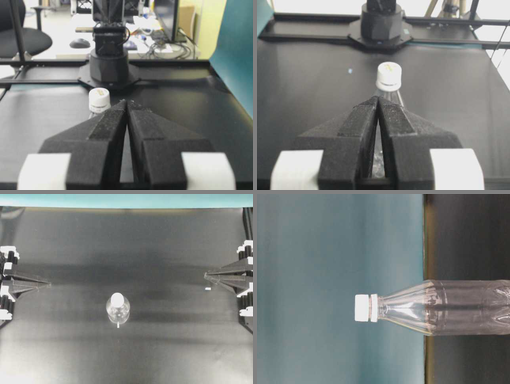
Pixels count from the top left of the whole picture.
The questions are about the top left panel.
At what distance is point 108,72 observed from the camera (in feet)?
2.54

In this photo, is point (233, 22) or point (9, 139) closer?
point (9, 139)

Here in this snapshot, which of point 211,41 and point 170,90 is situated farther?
point 211,41

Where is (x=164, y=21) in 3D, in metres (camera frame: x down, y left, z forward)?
(-0.401, -0.206, 1.331)

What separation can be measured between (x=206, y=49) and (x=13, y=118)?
179.4 cm

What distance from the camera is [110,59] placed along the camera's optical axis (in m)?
0.75

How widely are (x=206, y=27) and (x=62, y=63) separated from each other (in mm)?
1495

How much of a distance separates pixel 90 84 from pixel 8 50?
132.2 centimetres

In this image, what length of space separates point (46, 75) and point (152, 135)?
863 mm

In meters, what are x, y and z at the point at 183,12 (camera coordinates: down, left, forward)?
(-0.737, -0.502, 2.207)

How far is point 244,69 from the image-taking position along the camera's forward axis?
29.63 inches

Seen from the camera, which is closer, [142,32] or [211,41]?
[142,32]

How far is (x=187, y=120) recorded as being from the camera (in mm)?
661

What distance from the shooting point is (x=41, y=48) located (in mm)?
2139

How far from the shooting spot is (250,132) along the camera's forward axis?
616 millimetres

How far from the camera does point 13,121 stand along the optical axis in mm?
649

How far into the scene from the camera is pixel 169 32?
1.22m
